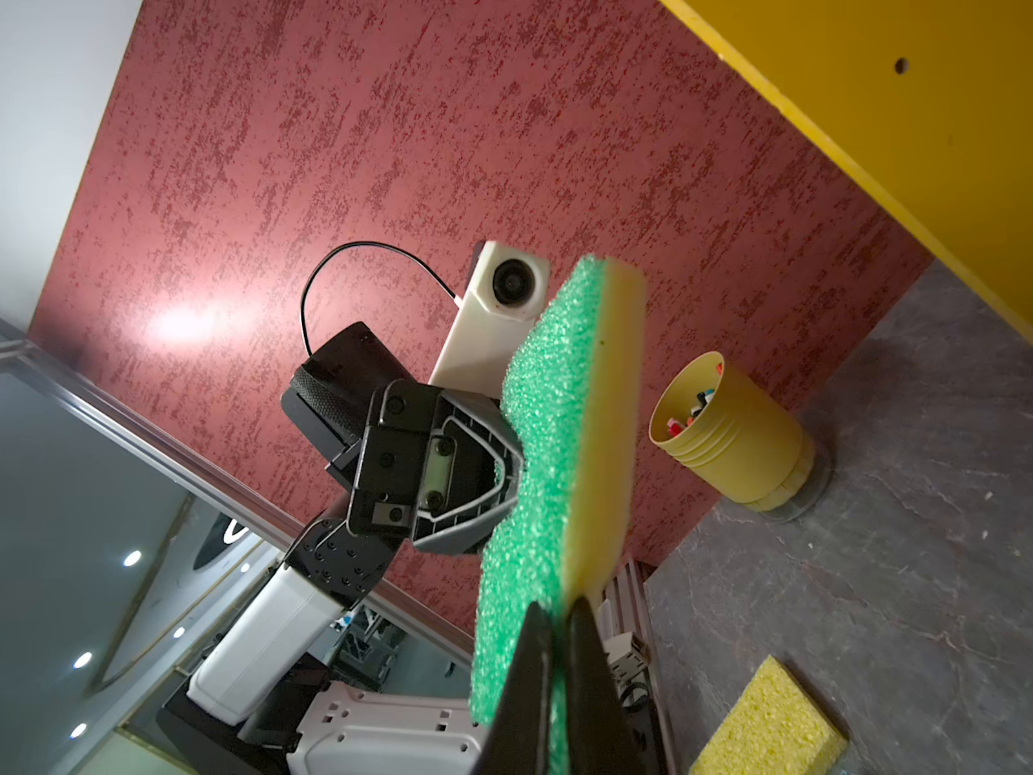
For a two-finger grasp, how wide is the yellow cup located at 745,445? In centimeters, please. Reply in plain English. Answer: Close to 10.2 centimetres.
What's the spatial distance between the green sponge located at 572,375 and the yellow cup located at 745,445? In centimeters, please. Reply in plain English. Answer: Approximately 37.3 centimetres.
